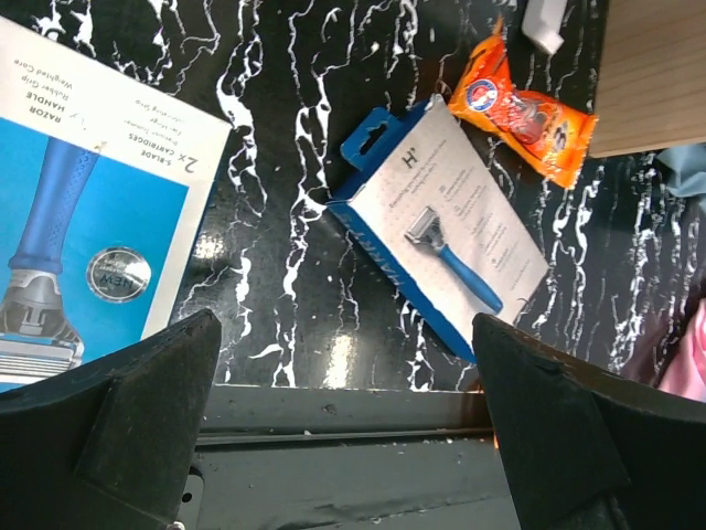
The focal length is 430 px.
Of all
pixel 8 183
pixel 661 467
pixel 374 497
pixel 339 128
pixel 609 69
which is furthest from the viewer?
pixel 609 69

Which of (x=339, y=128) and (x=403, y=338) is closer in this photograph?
(x=339, y=128)

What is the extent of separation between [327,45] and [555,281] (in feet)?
1.068

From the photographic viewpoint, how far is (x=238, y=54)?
270mm

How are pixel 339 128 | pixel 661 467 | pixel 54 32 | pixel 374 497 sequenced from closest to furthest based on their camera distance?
pixel 661 467, pixel 54 32, pixel 339 128, pixel 374 497

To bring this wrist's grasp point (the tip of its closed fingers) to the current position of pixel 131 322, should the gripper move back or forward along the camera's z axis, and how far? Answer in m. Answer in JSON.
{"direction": "forward", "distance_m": 0.070}

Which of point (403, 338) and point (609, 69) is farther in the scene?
point (609, 69)

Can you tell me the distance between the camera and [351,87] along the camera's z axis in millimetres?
312

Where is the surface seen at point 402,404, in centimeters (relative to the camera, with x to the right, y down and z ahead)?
(4.1, 11.6, 36.9)

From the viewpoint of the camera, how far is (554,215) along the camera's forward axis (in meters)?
0.444

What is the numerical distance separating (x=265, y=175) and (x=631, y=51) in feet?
1.352

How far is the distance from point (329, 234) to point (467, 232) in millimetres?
107

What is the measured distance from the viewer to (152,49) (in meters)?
0.245

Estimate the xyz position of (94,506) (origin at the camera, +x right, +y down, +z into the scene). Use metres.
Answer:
(-0.047, 0.043, 0.077)

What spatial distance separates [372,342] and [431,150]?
15.2 centimetres

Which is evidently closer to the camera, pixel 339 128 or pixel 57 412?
pixel 57 412

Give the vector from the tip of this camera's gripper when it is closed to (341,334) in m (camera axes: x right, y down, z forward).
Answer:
(-0.008, 0.029, 0.175)

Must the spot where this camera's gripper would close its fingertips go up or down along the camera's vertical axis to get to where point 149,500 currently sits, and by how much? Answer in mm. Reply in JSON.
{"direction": "down", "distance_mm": 34}

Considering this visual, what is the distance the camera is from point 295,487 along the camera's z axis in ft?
1.023

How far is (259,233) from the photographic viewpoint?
286mm

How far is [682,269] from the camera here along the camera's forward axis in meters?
0.604

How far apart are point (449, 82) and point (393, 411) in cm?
28.2

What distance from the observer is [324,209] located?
30.9cm

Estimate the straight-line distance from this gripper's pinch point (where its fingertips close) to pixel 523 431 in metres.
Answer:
0.064

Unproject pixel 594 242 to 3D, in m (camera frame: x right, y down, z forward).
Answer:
(0.272, -0.030, 0.485)

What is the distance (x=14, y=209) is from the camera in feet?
0.632

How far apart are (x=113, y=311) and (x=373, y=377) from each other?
197mm
